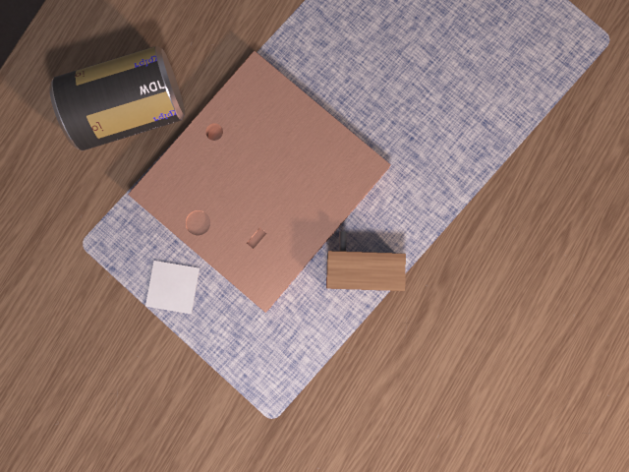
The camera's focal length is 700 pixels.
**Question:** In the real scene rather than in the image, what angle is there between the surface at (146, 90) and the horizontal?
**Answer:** 20°.

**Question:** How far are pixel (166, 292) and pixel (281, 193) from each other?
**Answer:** 6 inches.

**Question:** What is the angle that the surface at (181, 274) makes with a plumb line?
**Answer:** 90°.

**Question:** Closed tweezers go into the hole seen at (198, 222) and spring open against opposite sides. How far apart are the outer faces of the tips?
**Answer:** 1 inch.

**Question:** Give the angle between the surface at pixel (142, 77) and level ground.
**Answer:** 1°.

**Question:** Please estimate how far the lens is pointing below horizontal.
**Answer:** 85°.

